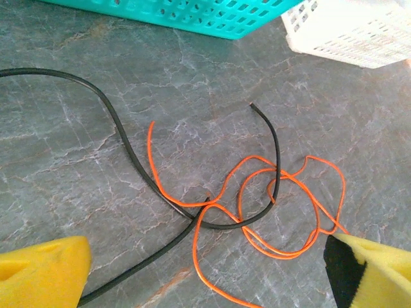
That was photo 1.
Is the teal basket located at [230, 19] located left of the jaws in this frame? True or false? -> False.
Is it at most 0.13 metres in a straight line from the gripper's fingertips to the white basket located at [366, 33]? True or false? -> False.
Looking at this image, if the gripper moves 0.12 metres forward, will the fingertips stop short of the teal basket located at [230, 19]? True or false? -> True.
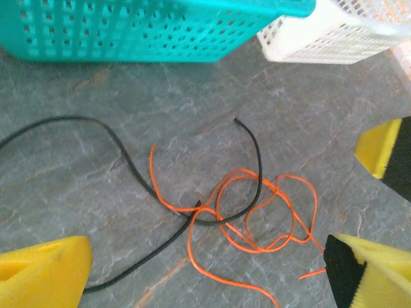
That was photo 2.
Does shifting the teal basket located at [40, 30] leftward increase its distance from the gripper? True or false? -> True.
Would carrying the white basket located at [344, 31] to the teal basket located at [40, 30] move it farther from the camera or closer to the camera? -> Closer.
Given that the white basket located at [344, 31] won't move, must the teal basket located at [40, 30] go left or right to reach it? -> Right.
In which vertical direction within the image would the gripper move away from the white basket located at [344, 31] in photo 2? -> Down.
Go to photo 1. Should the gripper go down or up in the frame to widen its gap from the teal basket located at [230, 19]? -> Down.
